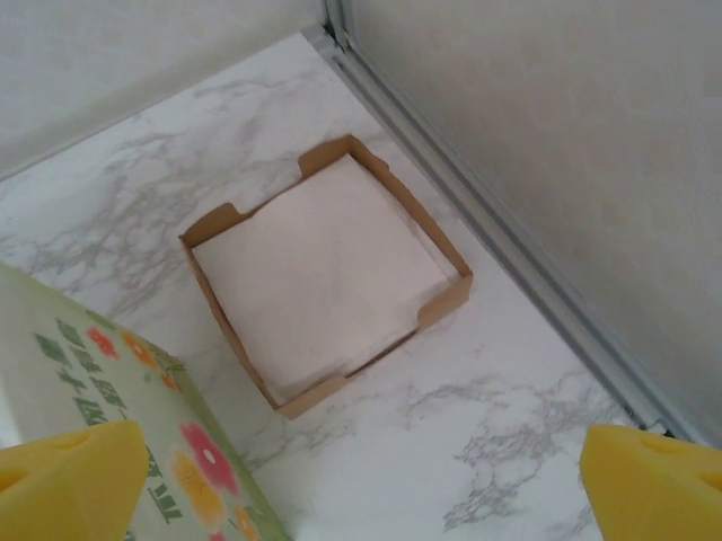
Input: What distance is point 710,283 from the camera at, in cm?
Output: Close to 32.4 centimetres.
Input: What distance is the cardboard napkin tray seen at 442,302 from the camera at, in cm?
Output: Somewhere near 38.9 centimetres.
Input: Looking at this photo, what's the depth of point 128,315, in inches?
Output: Approximately 18.5 inches.
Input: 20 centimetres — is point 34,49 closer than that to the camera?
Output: no
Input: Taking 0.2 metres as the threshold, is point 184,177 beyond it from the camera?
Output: yes
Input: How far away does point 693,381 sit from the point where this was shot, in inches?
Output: Roughly 15.3 inches.
